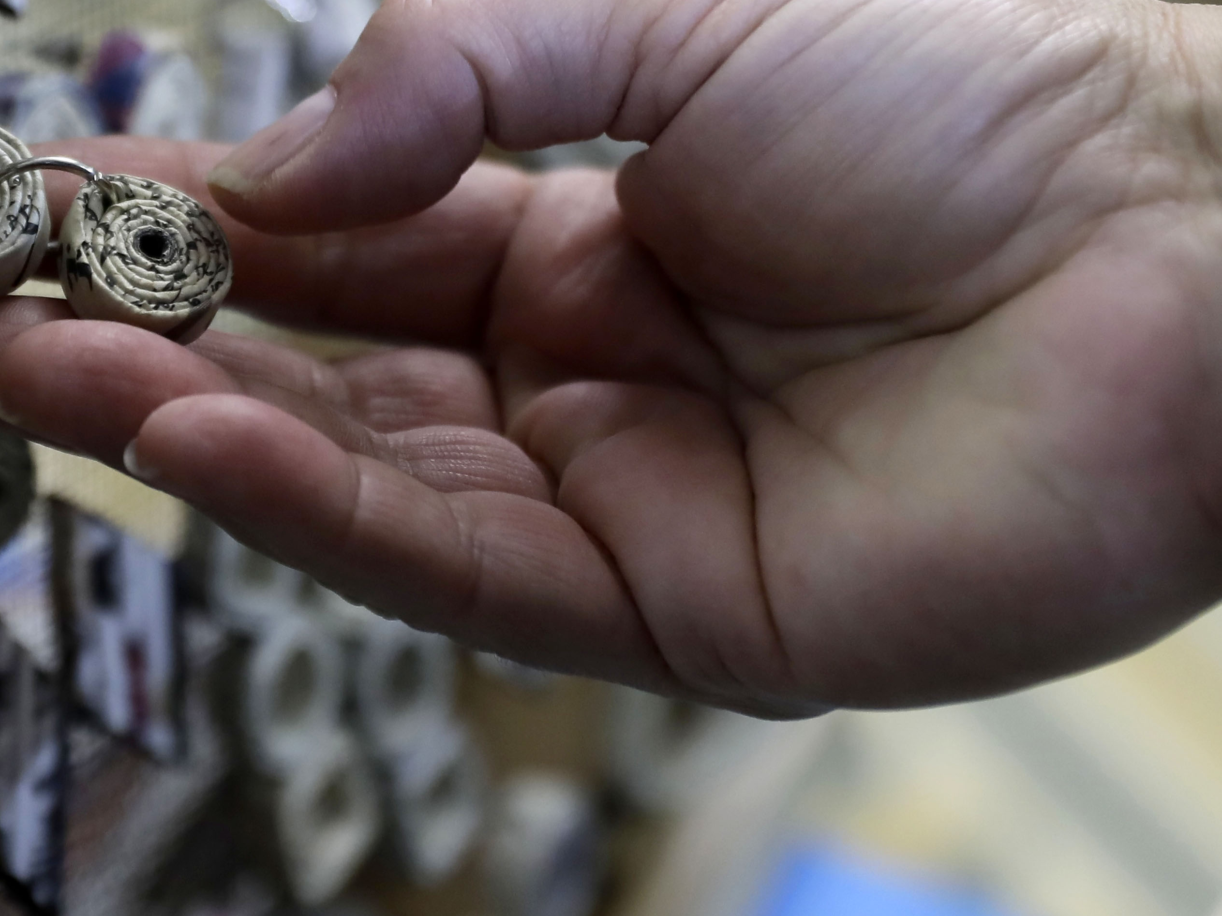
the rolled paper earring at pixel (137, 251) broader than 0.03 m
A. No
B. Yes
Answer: A.
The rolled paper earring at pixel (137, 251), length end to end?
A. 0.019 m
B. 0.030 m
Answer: B.
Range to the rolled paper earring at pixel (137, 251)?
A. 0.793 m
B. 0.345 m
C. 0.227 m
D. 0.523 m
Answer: B.
